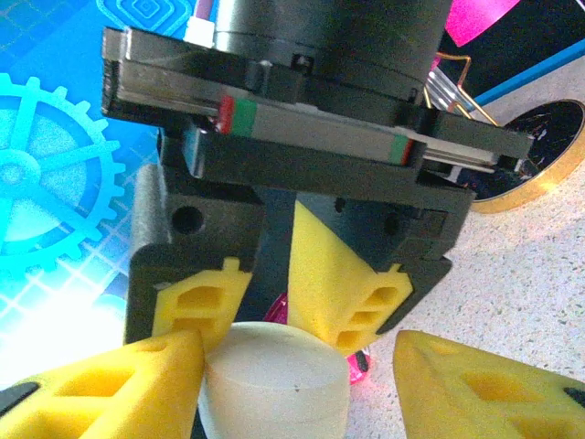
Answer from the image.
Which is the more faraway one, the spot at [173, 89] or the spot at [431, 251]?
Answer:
the spot at [431, 251]
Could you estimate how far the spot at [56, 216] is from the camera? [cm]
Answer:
approx. 49.4 centimetres
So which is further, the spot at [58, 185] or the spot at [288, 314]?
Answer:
the spot at [58, 185]
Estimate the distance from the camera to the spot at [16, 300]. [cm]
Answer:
approx. 47.2 centimetres
